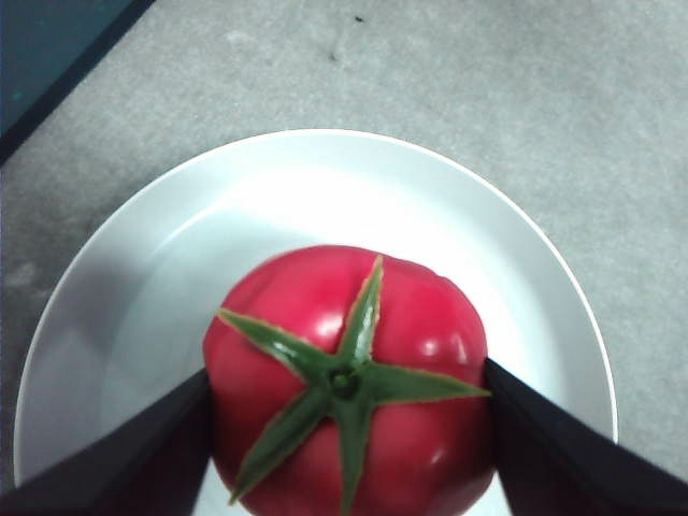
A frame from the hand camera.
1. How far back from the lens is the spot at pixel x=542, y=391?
about 18 centimetres
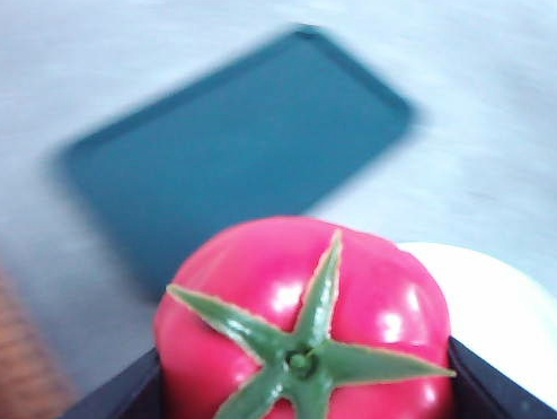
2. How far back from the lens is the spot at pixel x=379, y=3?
about 54 centimetres
